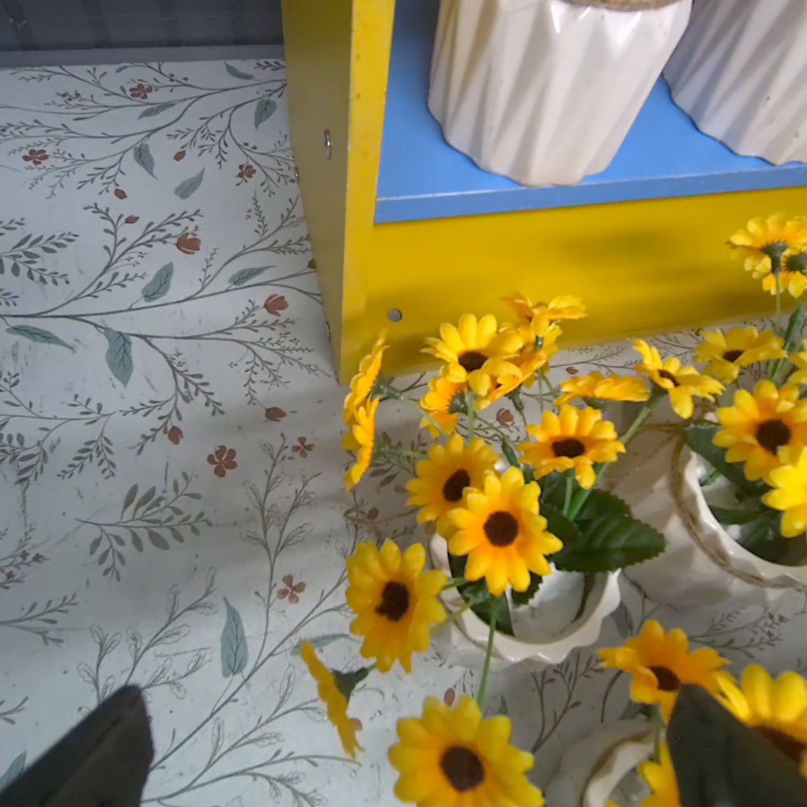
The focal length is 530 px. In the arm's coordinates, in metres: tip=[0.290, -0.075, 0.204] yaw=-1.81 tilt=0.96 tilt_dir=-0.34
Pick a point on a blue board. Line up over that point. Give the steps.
Blue board: pixel (673, 161)
Spot straight below the gripper: (354, 709)
Offset right in the image: about 0.128 m
Offset up in the image: about 0.208 m
Image right, in the arm's axes = (cos(yaw), sin(yaw)) = (cos(-1.81), sin(-1.81)) = (-0.237, -0.972)
Image up, in the arm's axes = (-sin(yaw), cos(yaw)) = (0.972, -0.237)
Move = offset right * image right + offset up * image up = 0.128 * (-0.237, -0.972) + 0.208 * (0.972, -0.237) = (0.172, -0.174) m
Goal = tip + move = (0.290, -0.075) + (0.172, -0.174) = (0.462, -0.249) m
Length of the move = sqrt(0.172^2 + (-0.174)^2) = 0.245 m
Lined up before the move (within 0.02 m)? 0.245 >= 0.02, so no
